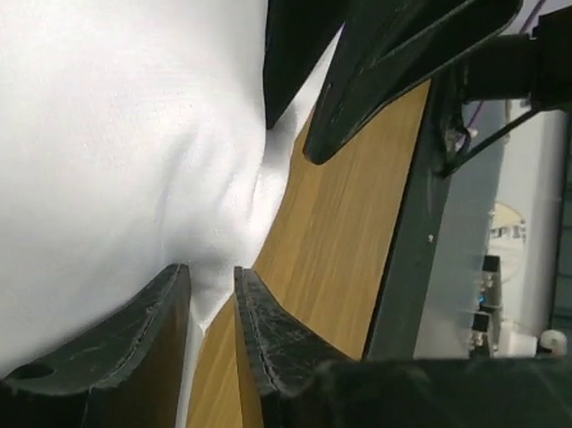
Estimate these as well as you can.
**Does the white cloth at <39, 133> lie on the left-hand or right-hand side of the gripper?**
left

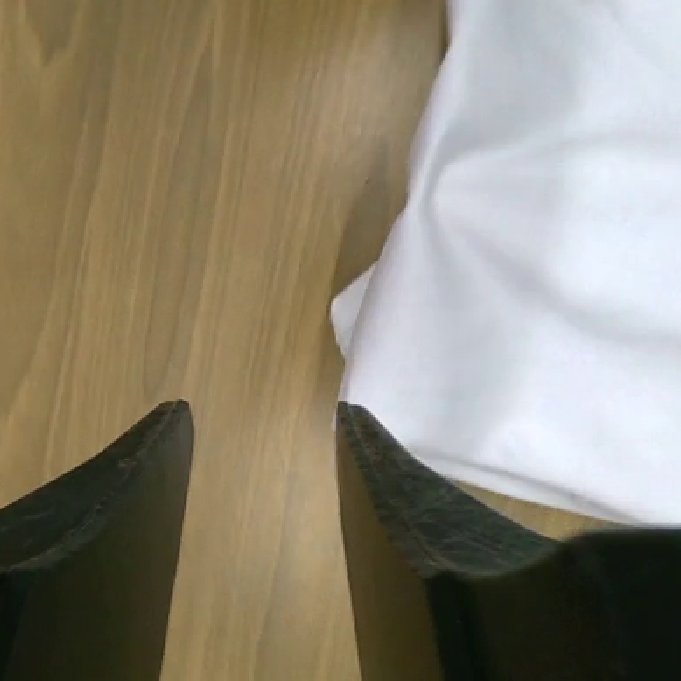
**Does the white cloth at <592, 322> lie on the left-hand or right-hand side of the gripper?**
right

